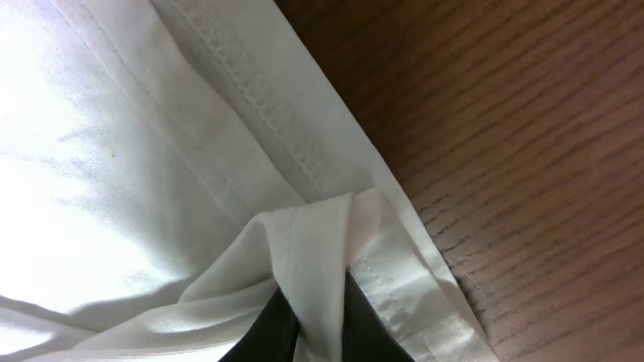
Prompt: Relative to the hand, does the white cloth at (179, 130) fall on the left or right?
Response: Pretty sure it's left.

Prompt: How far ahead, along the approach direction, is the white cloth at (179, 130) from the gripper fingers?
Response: 1.0 cm.

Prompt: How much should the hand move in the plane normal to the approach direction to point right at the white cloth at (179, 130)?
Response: The gripper should go 3.6 cm to the left and 4.8 cm up.

